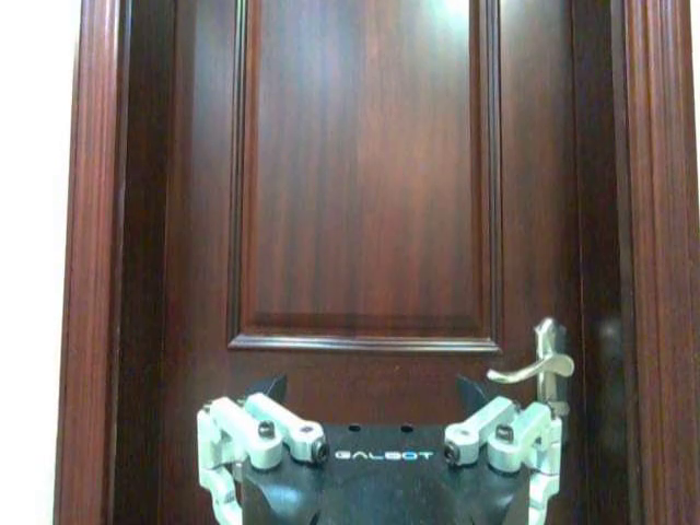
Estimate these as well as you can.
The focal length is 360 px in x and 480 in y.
Input: Work out how far the spot at pixel (x=328, y=196) is from the camera's viewpoint.
Output: 590mm
Input: Going by depth from the camera, is the spot at pixel (x=587, y=105) the nearer one relative to the spot at pixel (x=658, y=114)? Return a boolean.
Output: false
Input: Looking at this photo, what's the depth of the spot at pixel (x=212, y=371)?
Output: 591mm
Input: Tell me how far it is between the spot at pixel (x=658, y=114) and the spot at pixel (x=587, y=105).
Output: 102mm
Input: the depth at the spot at pixel (x=19, y=467)?
Output: 502mm
